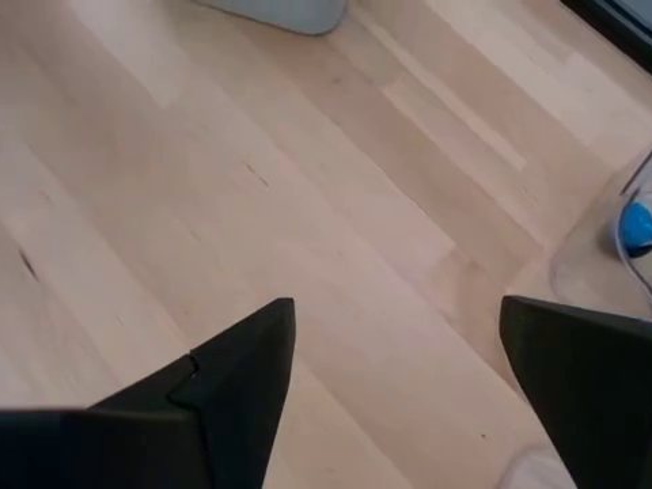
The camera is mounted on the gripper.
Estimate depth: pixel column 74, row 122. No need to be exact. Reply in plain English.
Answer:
Looking through the camera, pixel column 74, row 122 is about 14 in away.
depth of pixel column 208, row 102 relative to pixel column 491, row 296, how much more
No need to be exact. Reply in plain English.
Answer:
Pixel column 208, row 102 is farther from the camera than pixel column 491, row 296 by 2 in.
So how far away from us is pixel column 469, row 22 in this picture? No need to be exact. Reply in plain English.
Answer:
In camera coordinates, pixel column 469, row 22 has a depth of 15 in.
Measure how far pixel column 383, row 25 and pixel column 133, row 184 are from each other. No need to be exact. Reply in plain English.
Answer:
Pixel column 133, row 184 lies at a distance from pixel column 383, row 25 of about 10 in.
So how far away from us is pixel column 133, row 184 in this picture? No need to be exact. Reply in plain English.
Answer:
Pixel column 133, row 184 is at a depth of 14 in.
